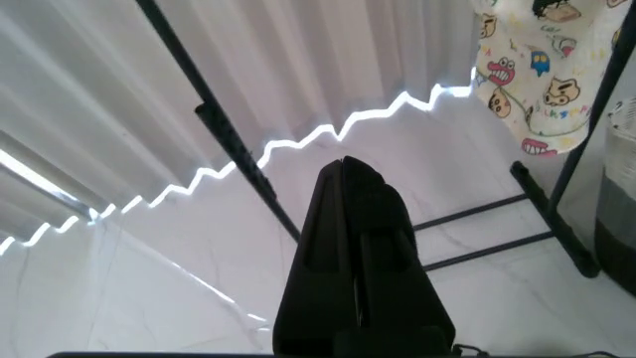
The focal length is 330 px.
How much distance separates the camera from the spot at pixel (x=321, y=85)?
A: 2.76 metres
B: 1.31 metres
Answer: B
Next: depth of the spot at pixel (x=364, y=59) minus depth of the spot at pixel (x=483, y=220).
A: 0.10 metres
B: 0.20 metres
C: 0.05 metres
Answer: B
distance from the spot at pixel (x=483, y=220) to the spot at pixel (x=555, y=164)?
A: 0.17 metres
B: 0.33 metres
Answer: B
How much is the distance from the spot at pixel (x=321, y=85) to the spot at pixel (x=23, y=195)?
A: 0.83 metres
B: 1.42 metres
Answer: B
